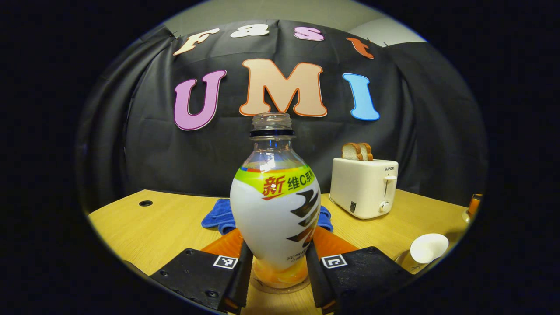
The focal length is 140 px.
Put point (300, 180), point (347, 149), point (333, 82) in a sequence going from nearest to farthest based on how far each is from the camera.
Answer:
point (300, 180) → point (347, 149) → point (333, 82)

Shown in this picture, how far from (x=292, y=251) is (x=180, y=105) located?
26.96 inches

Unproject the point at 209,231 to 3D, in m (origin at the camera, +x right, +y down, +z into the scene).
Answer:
(-0.152, 0.169, 0.231)

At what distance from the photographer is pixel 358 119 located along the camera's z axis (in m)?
0.563

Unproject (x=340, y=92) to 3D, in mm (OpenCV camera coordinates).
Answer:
(272, -359, 539)

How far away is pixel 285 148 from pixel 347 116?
59.3 cm

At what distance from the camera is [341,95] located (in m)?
0.541

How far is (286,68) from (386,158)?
2.267 ft

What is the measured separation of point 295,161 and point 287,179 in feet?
0.048

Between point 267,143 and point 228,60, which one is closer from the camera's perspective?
point 267,143

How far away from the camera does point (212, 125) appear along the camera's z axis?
487 millimetres

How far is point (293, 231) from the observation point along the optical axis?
0.244 ft

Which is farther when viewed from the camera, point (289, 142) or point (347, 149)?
point (347, 149)

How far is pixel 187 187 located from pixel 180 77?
0.606 metres

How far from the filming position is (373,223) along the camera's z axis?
9.49 inches

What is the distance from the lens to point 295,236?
0.077 metres

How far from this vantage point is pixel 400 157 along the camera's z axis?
21.91 inches

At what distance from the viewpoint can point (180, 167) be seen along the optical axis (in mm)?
481

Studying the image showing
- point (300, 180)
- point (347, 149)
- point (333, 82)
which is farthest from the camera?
point (333, 82)

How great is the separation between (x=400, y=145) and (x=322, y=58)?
0.659 m

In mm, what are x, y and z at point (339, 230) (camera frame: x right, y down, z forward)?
(118, 163, 235)

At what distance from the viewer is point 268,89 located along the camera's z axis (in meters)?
0.494
